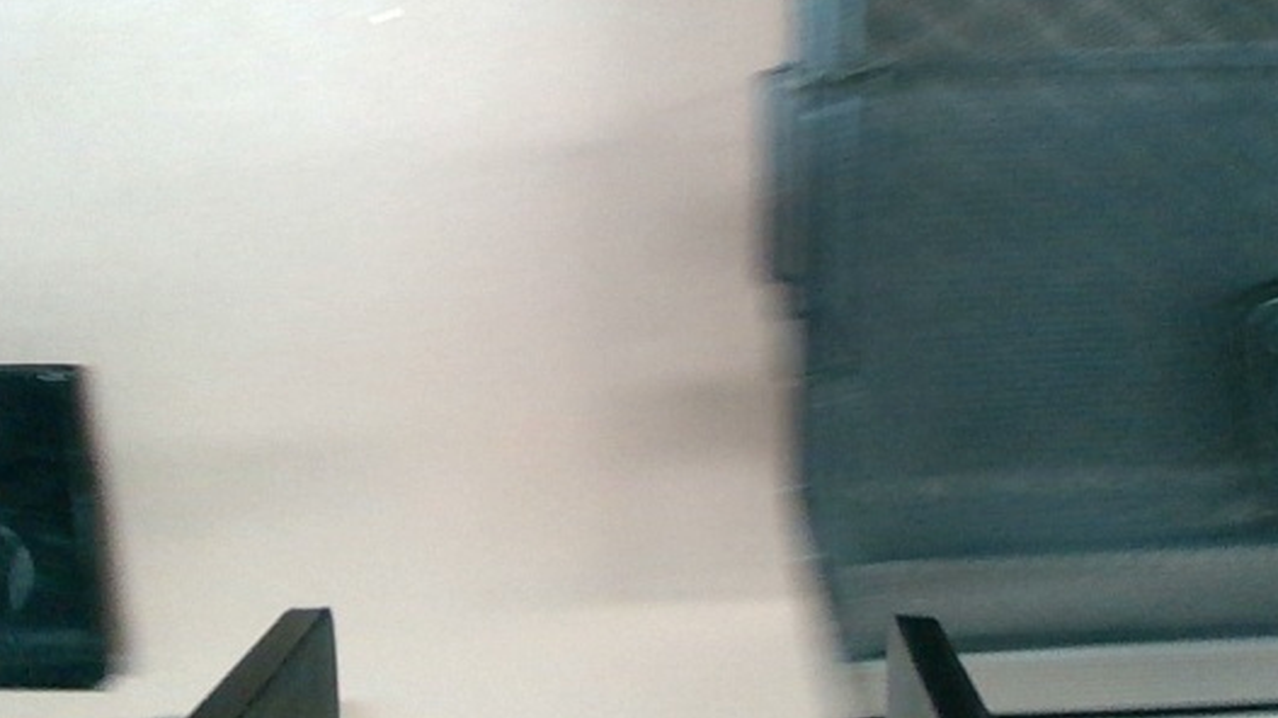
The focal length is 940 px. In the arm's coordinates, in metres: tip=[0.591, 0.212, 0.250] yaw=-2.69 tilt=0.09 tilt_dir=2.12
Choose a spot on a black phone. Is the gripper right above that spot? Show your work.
Black phone: at (1, 428)
Going straight down, the gripper lands at: (647, 316)
Error right in the image ≈ -0.292 m
Error up in the image ≈ -0.048 m
Image right, in the arm's axes = (cos(yaw), sin(yaw)) = (cos(-2.69), sin(-2.69)) = (-0.900, -0.436)
Image up, in the arm's axes = (-sin(yaw), cos(yaw)) = (0.436, -0.900)
Move = error right × image right + error up × image up = -0.292 × (-0.900, -0.436) + (-0.048) × (0.436, -0.900) = (0.242, 0.171) m
Target = tip + move = (0.591, 0.212) + (0.242, 0.171) = (0.833, 0.383) m
Distance to move = √(0.242² + 0.171²) = 0.296 m
Lined up (within 0.02 m)? 0.296 ≥ 0.02, so no
